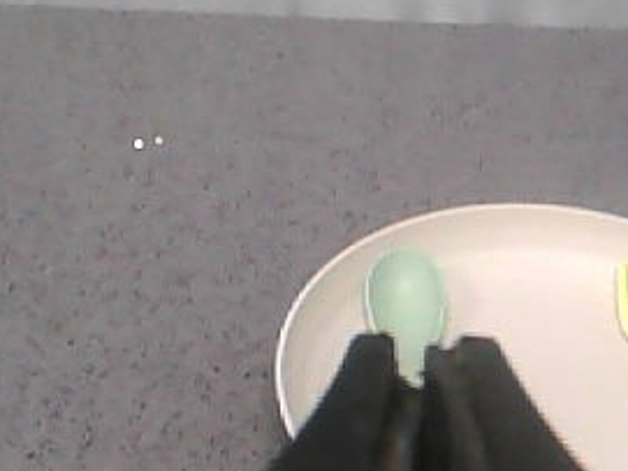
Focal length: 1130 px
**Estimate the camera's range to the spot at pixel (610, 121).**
Looks like 673mm.

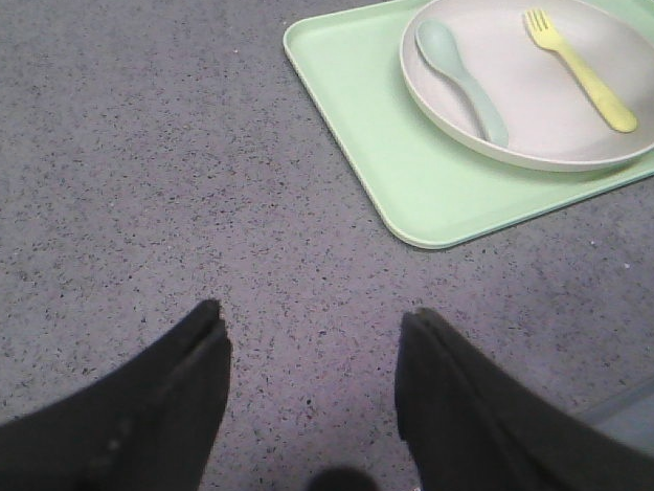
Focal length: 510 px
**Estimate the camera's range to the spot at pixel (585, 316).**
Looks like 326mm.

